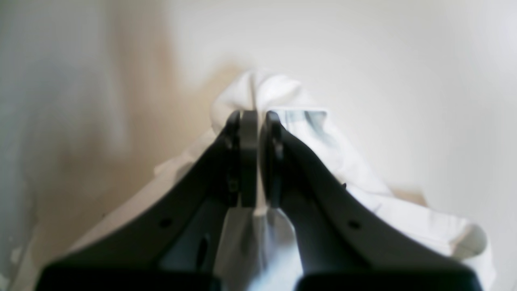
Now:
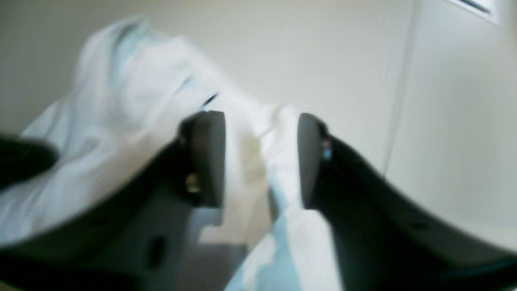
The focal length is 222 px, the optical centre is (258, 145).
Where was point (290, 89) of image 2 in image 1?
[441, 180]
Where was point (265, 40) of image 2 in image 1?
[416, 96]
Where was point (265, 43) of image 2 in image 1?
[416, 101]
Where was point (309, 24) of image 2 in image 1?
[479, 78]
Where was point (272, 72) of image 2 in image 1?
[420, 149]
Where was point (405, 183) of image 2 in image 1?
out of view
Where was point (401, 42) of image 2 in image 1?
out of view
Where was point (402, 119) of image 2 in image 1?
out of view
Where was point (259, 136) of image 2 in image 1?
hidden
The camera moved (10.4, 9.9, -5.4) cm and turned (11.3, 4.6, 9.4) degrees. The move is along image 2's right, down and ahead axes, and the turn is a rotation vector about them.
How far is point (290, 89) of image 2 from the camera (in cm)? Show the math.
Match in image 1: (441, 180)
Lens distortion: small
Without the rotation = (441, 180) rotated by (-11.3, -4.6, -9.4) degrees = (425, 194)
Disparity in x = 425 - 290 = 135 px
Pixels from centre = 425 - 258 = 167 px
Depth = (focal length * move right - pixels from centre * move ahead) / disparity = (222 * 10.4 - 167 * (-5.4)) / 135 = (2308.8 - (-901.8)) / 135 = 3210.6 / 135 = 23.8 cm
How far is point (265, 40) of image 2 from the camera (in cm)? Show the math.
Match in image 1: (416, 96)
Lens distortion: small
Without the rotation = (416, 96) rotated by (-11.3, -4.6, -9.4) degrees = (380, 120)
Disparity in x = 380 - 265 = 115 px
Pixels from centre = 380 - 258 = 122 px
Depth = (focal length * move right - pixels from centre * move ahead) / disparity = (222 * 10.4 - 122 * (-5.4)) / 115 = (2308.8 - (-658.8)) / 115 = 2967.6 / 115 = 25.8 cm
